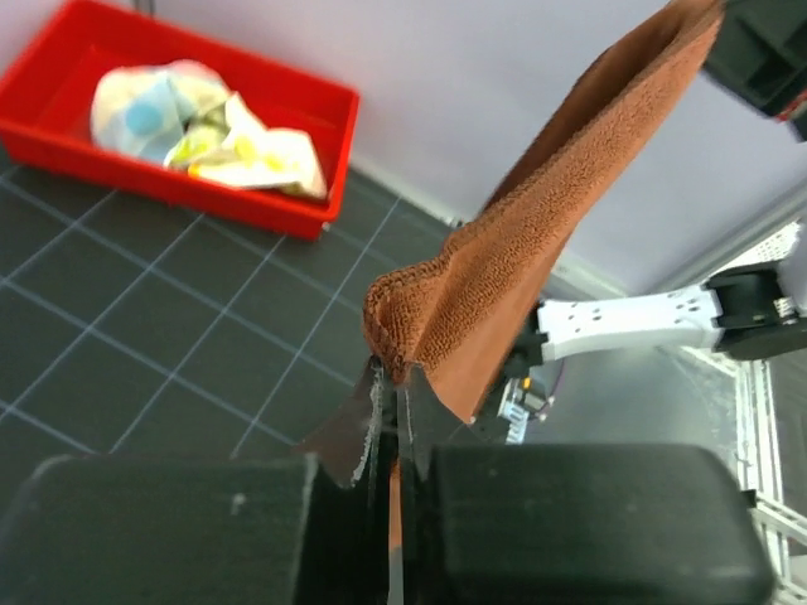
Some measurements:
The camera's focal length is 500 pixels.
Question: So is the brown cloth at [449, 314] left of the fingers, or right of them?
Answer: right

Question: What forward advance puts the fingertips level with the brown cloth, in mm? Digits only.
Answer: 18

